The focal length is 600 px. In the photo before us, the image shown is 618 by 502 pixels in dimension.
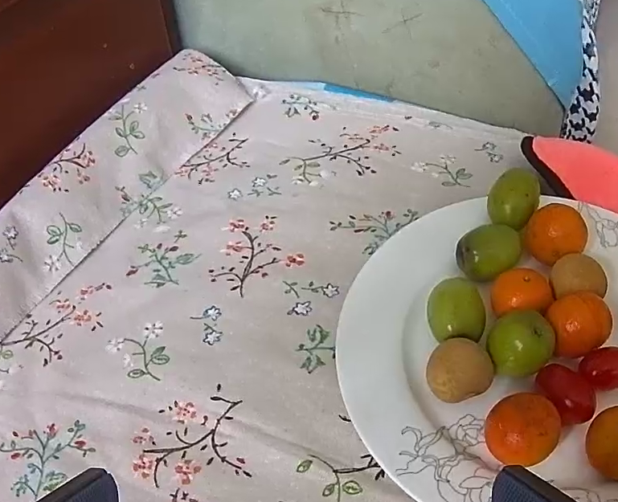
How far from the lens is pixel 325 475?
0.779 feet

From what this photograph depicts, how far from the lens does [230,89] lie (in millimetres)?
441

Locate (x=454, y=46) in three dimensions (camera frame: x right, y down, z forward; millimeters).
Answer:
(101, -146, 398)

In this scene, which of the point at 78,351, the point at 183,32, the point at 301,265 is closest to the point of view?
the point at 78,351

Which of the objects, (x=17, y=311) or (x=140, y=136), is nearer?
(x=17, y=311)

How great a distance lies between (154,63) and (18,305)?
234 mm

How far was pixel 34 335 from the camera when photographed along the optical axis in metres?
0.310

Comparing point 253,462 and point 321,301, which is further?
point 321,301

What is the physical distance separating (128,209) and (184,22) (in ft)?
0.639

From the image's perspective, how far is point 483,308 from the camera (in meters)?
0.265

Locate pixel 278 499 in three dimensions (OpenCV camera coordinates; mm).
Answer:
(-13, 102, 234)

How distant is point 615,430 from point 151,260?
257 mm

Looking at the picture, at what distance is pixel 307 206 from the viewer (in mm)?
362

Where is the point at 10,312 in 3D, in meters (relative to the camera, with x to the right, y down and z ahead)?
(-0.170, 0.031, 0.312)

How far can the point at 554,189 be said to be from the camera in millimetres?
335

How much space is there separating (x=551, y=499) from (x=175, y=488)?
0.584ft

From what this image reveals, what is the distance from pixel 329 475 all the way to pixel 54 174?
24.6 cm

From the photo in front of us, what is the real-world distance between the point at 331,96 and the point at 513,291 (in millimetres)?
237

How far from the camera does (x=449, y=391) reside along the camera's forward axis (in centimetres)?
24.2

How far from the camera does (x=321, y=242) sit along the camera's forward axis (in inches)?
13.38

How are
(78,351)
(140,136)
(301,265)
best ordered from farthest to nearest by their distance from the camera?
(140,136)
(301,265)
(78,351)

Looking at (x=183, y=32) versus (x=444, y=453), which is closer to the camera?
(x=444, y=453)

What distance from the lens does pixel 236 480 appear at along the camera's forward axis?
241 mm
